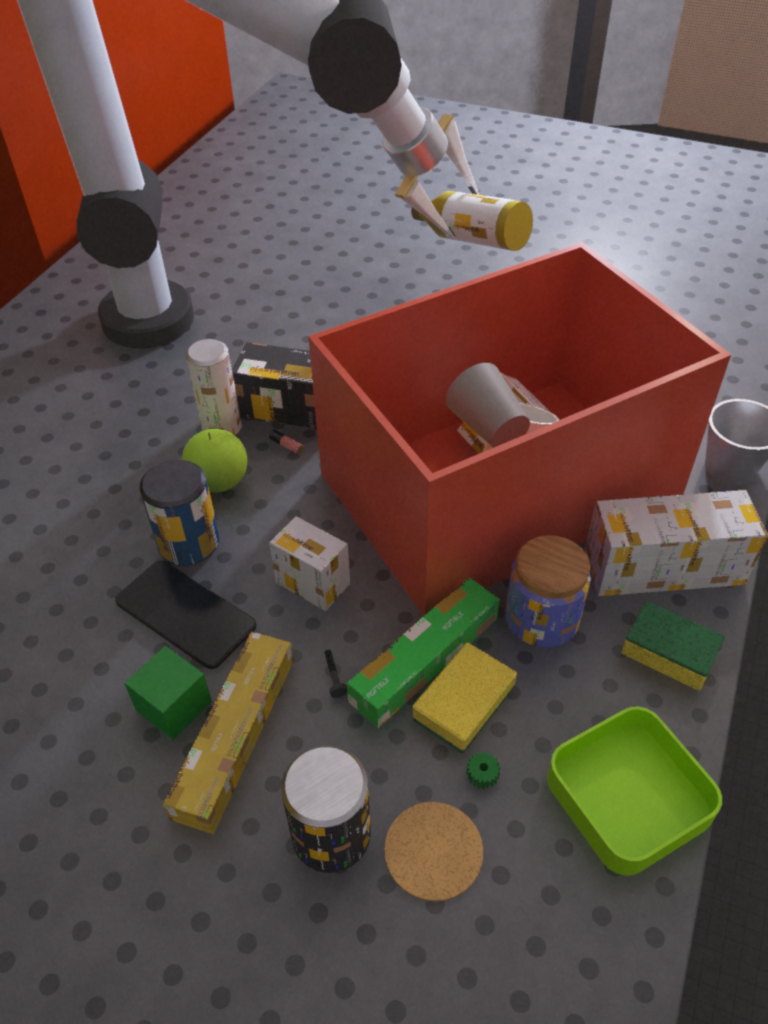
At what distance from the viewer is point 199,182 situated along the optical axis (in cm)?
168.0

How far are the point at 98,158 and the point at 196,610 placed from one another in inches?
23.69

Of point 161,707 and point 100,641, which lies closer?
point 161,707

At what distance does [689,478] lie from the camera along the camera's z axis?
1.151 metres

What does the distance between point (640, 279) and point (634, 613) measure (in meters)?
0.669

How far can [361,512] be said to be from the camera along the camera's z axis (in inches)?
42.23

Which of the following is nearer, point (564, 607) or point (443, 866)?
point (443, 866)

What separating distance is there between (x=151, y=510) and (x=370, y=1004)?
541 millimetres

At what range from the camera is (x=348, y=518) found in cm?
111.3

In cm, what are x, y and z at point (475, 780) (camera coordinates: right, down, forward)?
(8.8, 25.8, 86.6)

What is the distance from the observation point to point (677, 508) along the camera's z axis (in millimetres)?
997

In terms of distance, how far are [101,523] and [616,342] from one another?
0.679 m

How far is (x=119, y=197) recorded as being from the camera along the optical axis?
3.868 feet

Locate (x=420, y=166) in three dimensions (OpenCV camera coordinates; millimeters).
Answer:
(48, -454, 1181)

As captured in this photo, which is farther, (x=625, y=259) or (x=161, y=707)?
(x=625, y=259)

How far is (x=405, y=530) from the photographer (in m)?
0.959

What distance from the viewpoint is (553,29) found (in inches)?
134.02
